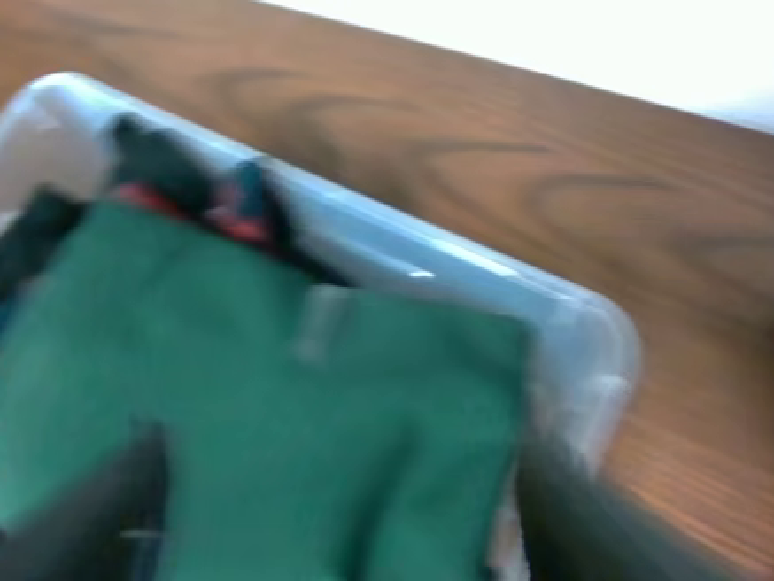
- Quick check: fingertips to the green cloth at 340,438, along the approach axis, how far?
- roughly 4.6 in
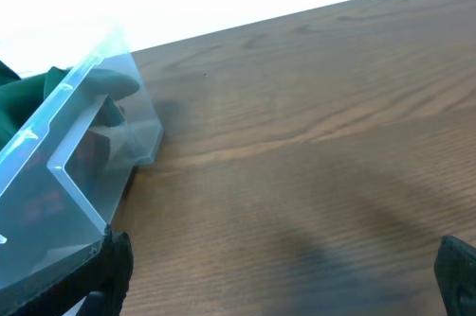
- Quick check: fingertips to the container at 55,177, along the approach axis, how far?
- roughly 4.2 in
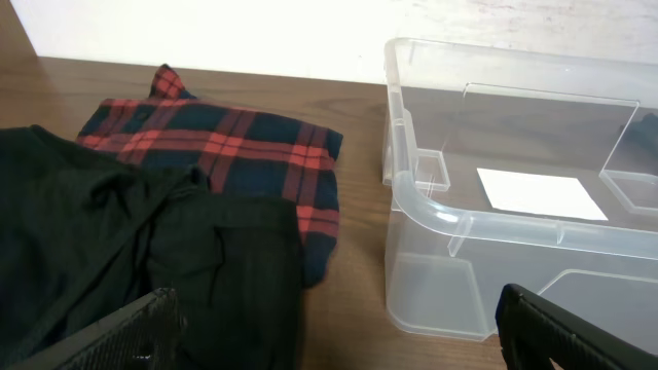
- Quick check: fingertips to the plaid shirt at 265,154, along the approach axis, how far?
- roughly 9.1 in
